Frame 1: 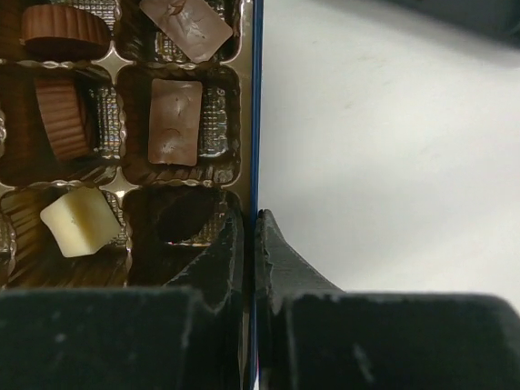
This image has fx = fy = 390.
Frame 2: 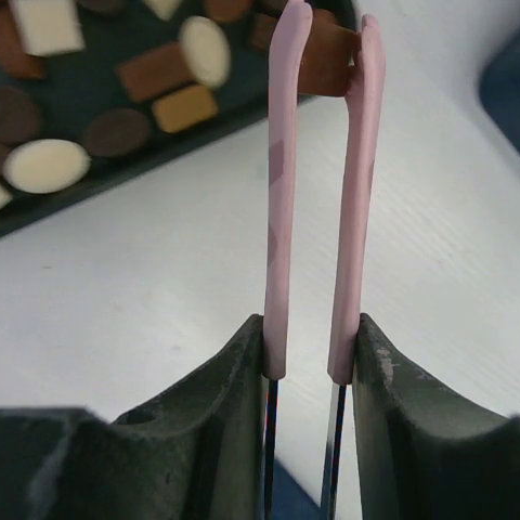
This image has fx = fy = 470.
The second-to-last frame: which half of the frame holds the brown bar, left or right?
left
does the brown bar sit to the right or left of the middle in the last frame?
left
